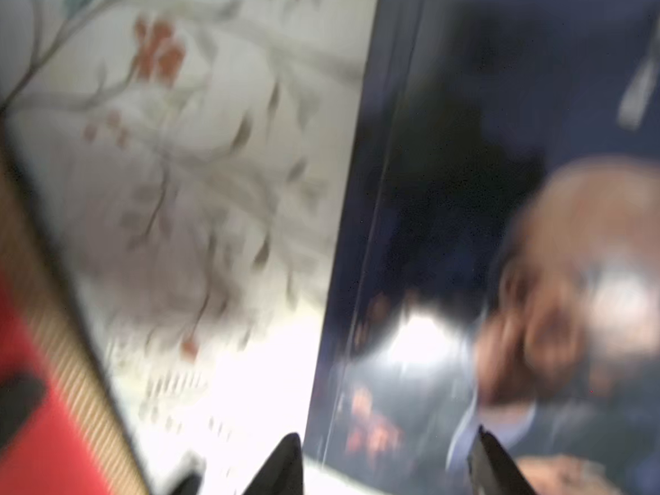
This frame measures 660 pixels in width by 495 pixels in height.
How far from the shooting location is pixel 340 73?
9.5cm

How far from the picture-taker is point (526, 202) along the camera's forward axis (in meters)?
0.09

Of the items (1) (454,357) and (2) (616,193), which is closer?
(2) (616,193)

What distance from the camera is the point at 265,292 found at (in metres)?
0.13

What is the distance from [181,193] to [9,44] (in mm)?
60

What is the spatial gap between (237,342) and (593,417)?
0.12 m

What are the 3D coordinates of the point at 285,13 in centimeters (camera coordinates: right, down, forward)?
(-1.0, -5.3, 9.4)

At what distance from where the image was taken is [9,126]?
0.450 ft

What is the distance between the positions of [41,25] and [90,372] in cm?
11.9

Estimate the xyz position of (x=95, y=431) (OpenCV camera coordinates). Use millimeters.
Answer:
(-94, 71, 175)

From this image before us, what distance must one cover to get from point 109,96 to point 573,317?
0.14m

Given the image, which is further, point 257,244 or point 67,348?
point 67,348

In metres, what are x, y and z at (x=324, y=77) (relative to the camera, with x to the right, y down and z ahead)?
(-0.001, -0.040, 0.097)

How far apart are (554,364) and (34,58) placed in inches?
6.79

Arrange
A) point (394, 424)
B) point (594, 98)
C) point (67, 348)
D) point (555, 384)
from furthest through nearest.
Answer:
point (67, 348) > point (394, 424) > point (555, 384) > point (594, 98)

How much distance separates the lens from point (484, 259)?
10.0cm

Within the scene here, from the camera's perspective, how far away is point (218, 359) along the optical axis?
0.493 ft

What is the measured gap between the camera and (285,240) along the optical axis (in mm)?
120

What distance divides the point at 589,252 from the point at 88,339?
183mm

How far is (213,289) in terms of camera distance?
13.7cm

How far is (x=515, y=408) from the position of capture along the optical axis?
11.3cm

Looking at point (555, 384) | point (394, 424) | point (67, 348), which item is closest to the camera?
point (555, 384)

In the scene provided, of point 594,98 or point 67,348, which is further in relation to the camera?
point 67,348
